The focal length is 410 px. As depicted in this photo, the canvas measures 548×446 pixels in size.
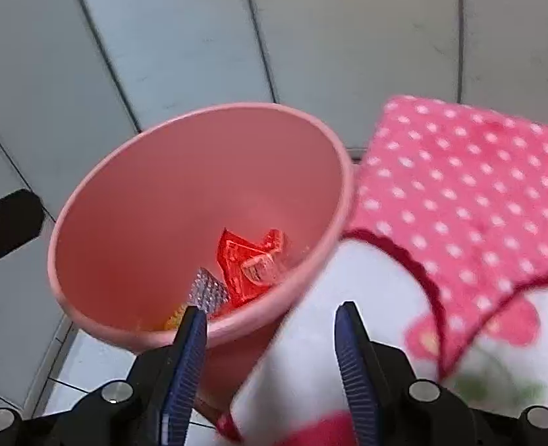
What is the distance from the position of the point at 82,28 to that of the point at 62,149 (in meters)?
0.277

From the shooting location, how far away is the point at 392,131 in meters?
0.266

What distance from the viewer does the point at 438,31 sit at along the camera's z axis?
0.653 m

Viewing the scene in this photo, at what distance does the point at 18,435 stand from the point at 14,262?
714mm

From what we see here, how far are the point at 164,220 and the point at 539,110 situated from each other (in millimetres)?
786

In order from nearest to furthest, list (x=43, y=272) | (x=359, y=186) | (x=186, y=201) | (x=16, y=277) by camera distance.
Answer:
(x=359, y=186) < (x=186, y=201) < (x=16, y=277) < (x=43, y=272)

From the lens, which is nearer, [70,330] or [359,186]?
[359,186]

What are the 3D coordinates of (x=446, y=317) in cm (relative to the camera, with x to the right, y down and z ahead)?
(8.3, 4.6, 18.0)

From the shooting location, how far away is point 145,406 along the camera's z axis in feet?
0.256

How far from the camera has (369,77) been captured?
76.5 centimetres

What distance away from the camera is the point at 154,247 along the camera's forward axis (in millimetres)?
375

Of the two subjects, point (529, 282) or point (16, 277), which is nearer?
point (529, 282)

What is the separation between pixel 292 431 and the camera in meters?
0.157

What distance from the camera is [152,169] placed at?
0.354 metres

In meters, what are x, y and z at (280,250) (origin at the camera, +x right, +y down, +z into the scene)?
(0.007, 0.028, 0.423)

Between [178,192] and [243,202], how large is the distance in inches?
2.56

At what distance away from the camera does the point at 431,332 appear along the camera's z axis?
0.176m

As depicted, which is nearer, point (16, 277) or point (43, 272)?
point (16, 277)

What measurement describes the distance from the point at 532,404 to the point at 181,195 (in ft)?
1.093

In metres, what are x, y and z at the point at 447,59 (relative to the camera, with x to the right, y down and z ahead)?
(0.338, -0.314, 0.691)

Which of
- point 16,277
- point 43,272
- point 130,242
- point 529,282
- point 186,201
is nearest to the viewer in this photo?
point 529,282

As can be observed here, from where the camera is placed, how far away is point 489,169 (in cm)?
23.1

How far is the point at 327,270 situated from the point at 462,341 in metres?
0.077
